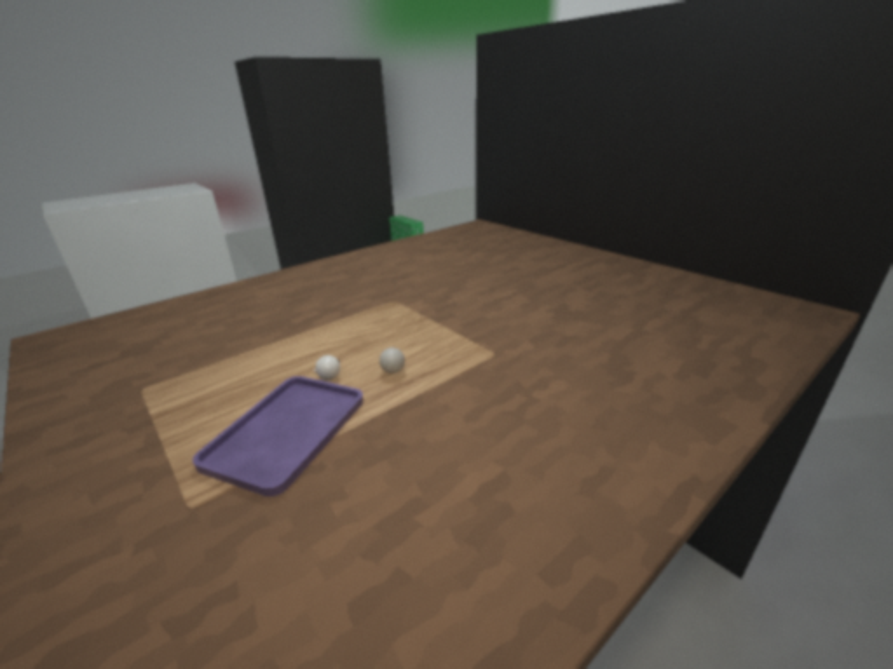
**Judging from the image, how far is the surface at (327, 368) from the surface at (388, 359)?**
3.8 inches

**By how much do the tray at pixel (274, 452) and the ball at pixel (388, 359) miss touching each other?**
2.4 inches

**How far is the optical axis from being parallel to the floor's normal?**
61°

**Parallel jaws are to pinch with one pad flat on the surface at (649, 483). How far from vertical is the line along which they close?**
0°

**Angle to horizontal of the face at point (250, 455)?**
0°

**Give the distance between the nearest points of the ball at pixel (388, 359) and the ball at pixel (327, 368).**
2.5 inches

